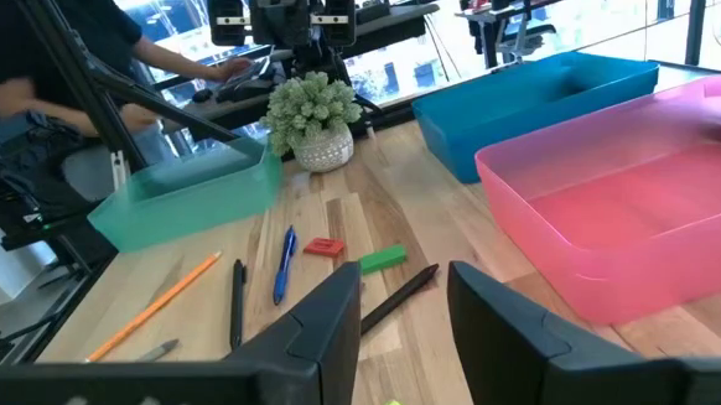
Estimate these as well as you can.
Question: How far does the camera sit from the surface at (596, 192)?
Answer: 15.0 inches

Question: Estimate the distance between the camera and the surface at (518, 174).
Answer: 15.4 inches

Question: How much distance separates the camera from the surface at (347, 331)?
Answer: 3.0 inches

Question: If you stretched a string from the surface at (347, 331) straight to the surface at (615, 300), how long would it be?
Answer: 9.0 inches

